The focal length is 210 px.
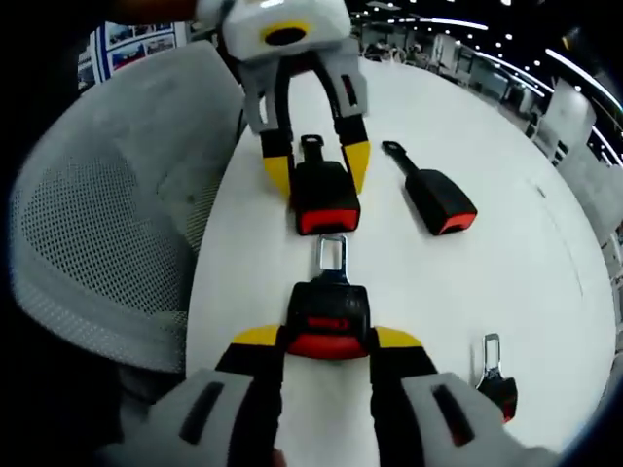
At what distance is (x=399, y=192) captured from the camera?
20.0 centimetres

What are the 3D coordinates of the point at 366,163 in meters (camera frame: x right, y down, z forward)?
(0.040, -0.061, 0.158)

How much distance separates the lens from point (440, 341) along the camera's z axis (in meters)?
0.119

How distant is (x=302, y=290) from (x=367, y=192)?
0.124m

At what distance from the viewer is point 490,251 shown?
0.162 meters

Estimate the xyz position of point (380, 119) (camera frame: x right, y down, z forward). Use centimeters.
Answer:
(10.9, -20.9, 30.6)

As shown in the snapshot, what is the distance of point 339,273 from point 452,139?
1.149ft

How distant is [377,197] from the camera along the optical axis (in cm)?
19.5

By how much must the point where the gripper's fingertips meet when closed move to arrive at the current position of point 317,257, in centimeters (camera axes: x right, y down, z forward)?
(-0.4, -4.8, 2.9)

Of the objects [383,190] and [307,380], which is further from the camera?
[383,190]

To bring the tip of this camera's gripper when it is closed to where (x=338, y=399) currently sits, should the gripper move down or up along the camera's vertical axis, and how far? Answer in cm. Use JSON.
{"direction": "down", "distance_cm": 4.0}

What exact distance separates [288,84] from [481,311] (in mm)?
256

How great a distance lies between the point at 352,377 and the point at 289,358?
1.68 inches

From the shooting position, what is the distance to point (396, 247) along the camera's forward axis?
164mm

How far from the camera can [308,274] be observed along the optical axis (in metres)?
0.149

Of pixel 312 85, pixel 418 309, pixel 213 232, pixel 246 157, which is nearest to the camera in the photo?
pixel 418 309

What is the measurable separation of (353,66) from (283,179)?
110 millimetres

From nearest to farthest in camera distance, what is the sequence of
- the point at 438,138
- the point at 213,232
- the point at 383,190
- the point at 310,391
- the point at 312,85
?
the point at 310,391 < the point at 213,232 < the point at 383,190 < the point at 438,138 < the point at 312,85

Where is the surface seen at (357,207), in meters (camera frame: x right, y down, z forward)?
(0.030, -0.023, 0.154)

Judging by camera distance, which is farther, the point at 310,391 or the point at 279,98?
the point at 279,98

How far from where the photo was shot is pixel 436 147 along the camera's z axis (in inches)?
10.46

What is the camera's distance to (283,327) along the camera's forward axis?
0.338ft

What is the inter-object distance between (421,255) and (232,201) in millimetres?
181

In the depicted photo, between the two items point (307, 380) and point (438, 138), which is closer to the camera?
point (307, 380)

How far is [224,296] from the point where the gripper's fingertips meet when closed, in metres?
0.076

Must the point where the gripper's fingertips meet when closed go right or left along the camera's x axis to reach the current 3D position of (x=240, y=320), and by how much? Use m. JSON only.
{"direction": "left", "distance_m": 0.057}

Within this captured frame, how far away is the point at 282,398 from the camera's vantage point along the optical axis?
100 mm
